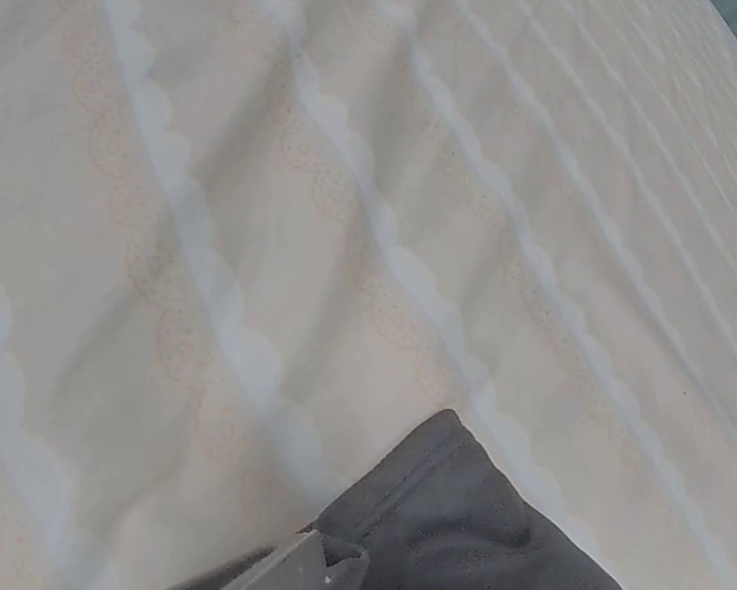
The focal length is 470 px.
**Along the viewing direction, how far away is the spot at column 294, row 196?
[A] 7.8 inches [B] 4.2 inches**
[A] 7.8 inches

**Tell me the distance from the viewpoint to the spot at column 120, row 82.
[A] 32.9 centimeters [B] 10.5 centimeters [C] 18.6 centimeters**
[C] 18.6 centimeters

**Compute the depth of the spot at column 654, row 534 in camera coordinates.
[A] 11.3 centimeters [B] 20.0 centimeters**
[B] 20.0 centimeters

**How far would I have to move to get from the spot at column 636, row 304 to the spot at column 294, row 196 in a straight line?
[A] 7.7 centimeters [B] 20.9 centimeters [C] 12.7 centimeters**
[B] 20.9 centimeters

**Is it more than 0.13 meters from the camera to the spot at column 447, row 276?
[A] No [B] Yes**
[B] Yes

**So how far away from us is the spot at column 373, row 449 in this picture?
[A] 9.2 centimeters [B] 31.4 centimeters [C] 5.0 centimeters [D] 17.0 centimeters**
[D] 17.0 centimeters

